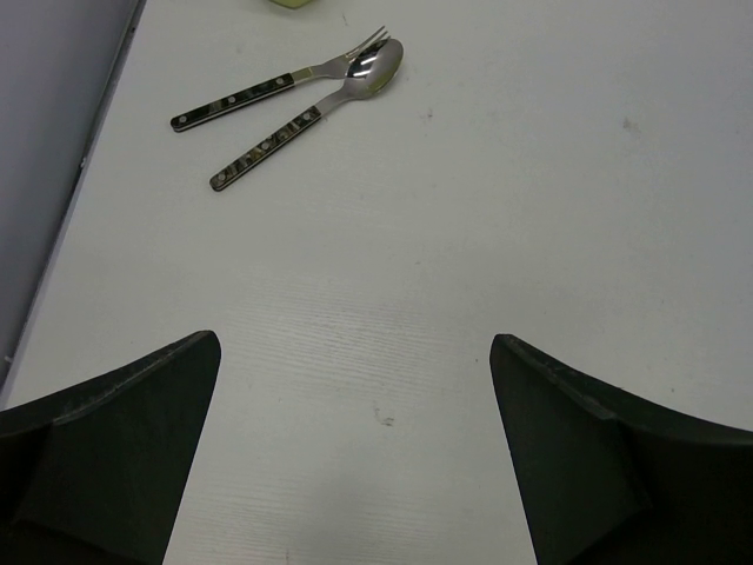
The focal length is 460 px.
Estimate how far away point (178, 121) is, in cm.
39.8
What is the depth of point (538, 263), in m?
0.379
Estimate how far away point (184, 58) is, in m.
0.424
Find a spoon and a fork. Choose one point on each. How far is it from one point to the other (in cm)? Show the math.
Spoon: at (374, 67), depth ≈ 40.8 cm
Fork: at (335, 67), depth ≈ 42.3 cm
Offset in the image plane ≈ 3.7 cm
Depth offset = 42.3 - 40.8 = 1.5 cm
Total distance = sqrt(offset in the image plane^2 + depth offset^2) = sqrt(3.7^2 + 1.5^2) = 4.0 cm
